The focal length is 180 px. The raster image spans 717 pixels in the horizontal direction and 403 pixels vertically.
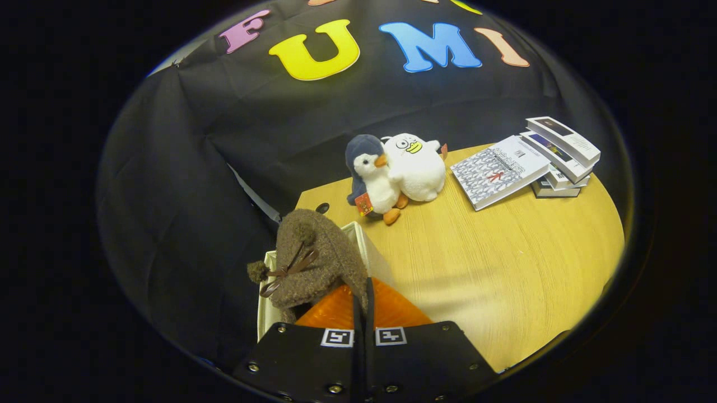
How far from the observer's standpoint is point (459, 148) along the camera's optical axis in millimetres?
630

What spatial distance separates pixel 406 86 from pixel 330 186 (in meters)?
0.522

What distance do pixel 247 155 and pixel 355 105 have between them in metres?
0.467

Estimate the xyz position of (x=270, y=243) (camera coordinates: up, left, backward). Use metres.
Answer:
(-0.208, 0.429, -0.733)

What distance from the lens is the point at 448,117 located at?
1.765ft

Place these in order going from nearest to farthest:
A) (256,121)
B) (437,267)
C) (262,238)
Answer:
1. (437,267)
2. (256,121)
3. (262,238)

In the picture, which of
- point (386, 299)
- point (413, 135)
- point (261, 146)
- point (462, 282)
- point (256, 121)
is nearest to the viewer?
point (386, 299)

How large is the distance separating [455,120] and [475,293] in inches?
25.30

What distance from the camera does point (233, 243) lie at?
563 mm

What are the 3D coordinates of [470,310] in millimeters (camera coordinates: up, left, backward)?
(-218, -191, -221)

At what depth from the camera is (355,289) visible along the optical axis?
12.1 centimetres

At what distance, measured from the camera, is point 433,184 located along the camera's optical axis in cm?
40.9

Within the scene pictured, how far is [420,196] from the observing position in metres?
0.430

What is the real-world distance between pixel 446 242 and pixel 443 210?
0.332ft

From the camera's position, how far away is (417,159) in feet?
1.244

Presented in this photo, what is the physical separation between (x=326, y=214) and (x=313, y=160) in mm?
246

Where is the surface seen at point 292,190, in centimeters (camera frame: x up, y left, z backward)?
(6.6, 31.1, -74.2)

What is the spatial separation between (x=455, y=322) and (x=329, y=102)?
2.419ft

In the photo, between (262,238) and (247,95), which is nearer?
(247,95)

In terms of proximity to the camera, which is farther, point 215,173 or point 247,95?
point 215,173

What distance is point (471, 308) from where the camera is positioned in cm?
22.3

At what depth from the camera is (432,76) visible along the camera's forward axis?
16.70 inches
